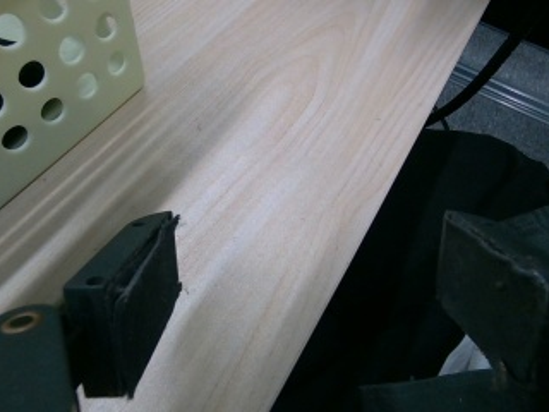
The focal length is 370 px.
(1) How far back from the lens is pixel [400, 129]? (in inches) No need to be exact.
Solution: Pixel [400, 129] sits about 7 inches away.
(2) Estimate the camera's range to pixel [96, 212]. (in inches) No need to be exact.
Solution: About 5 inches.
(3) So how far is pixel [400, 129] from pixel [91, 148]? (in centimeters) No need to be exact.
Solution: Looks like 13 centimeters.
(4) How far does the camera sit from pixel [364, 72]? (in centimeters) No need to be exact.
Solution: Pixel [364, 72] sits about 18 centimeters away.
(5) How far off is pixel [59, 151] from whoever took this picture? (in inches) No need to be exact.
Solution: Around 6 inches.
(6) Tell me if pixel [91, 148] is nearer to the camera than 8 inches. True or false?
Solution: True.
